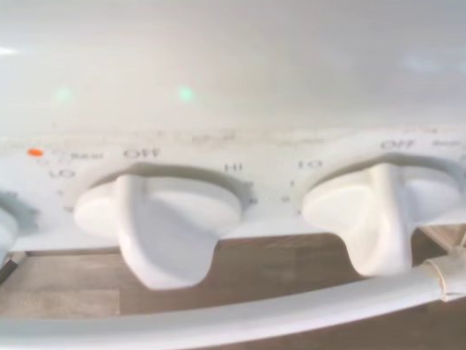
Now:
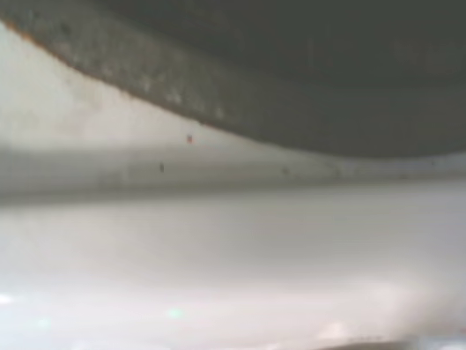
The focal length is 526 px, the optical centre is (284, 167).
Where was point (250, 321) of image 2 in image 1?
[298, 87]
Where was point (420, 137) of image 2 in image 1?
out of view
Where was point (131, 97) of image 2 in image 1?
out of view
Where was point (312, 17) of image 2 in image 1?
out of view
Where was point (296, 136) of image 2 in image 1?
out of view
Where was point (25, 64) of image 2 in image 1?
out of view
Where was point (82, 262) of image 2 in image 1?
[147, 7]
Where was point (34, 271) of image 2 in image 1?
[104, 13]
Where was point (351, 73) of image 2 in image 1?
out of view
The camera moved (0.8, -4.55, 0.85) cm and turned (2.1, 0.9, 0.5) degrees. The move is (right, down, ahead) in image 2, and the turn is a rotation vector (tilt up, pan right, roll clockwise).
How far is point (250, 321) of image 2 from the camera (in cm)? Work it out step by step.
Same point in image 1: (298, 87)
Lens distortion: small
With the camera's turn undone = (298, 87) rotated by (-2.1, -0.9, -0.5) degrees = (289, 107)
Shift in y = 107 - 321 = -214 px
Pixels from centre = 107 - 167 = -60 px
Depth = (focal length × move down - pixels from centre × move ahead) / shift = (526 × (-4.55) - (-60) × 0.85) / (-214) = (-2393.3 - (-51)) / (-214) = -2342.3 / (-214) = 10.9 cm
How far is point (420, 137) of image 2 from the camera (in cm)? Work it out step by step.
Same point in image 1: out of view, so can't triangulate
Depth by eye ≈ 11.1 cm
